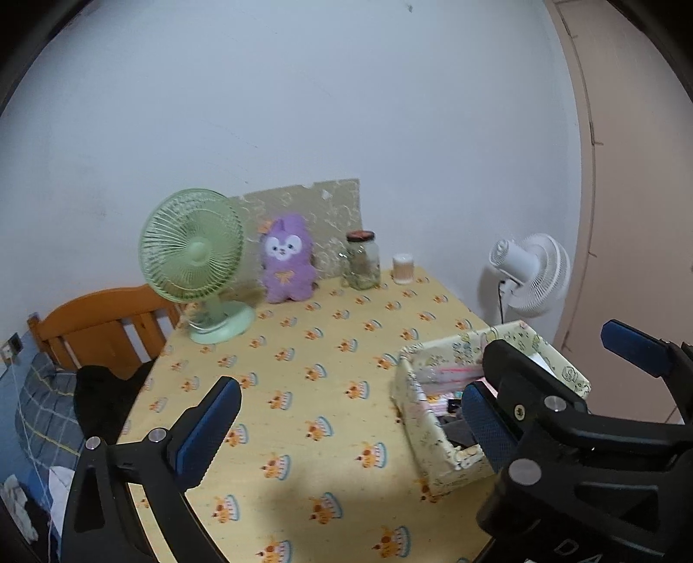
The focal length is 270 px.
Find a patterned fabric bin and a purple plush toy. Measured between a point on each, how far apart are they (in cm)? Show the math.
Patterned fabric bin: pixel (448, 468), depth ≈ 17.7 cm
Purple plush toy: pixel (289, 274), depth ≈ 63.4 cm
Gap across the image ≈ 30.4 cm
Depth gap = 63.4 - 17.7 = 45.7 cm
Distance = sqrt(gap across the image^2 + depth gap^2) = sqrt(30.4^2 + 45.7^2) = 54.9 cm
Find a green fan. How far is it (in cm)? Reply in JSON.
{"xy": [191, 239], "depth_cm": 39.4}
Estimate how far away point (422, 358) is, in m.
0.304
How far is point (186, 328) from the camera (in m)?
0.587
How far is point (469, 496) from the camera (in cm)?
20.9
